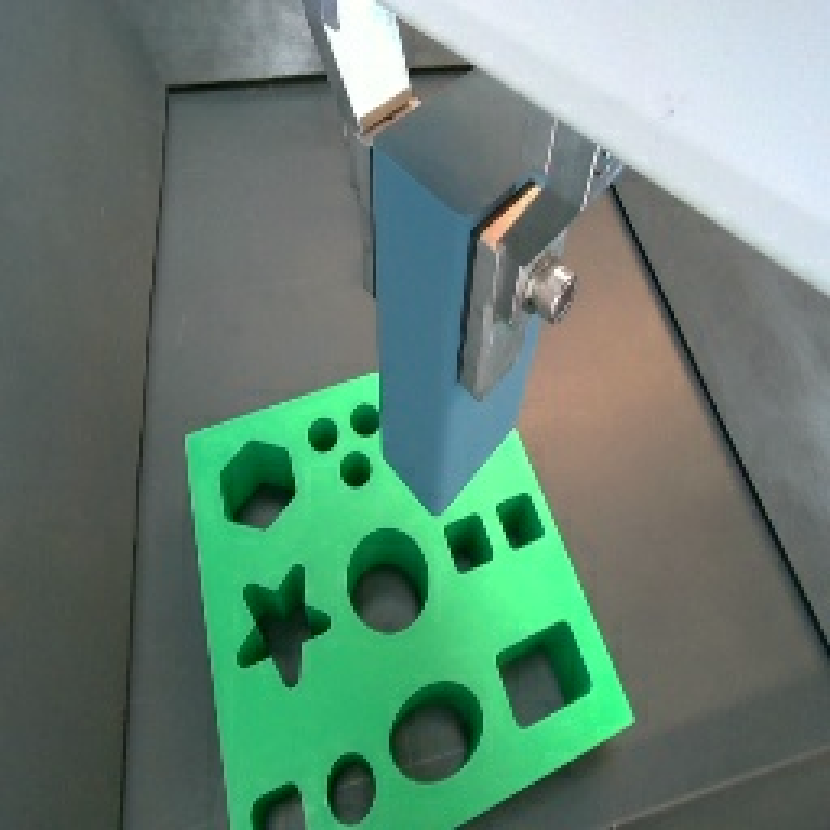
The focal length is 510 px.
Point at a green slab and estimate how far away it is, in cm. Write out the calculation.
Location: (504, 601)
Endpoints: (209, 626), (576, 582)
Size in pixels = sqrt((576 - 209)^2 + (626 - 582)^2) = 370 px
Physical size ≈ 23.2 cm
Distance from the camera = focal length * physical size / size in pixels = 510 * 23.2 / 370 = 32.0 cm
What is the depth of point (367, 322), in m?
0.48
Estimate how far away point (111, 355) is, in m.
0.41
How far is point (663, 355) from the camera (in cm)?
48.4
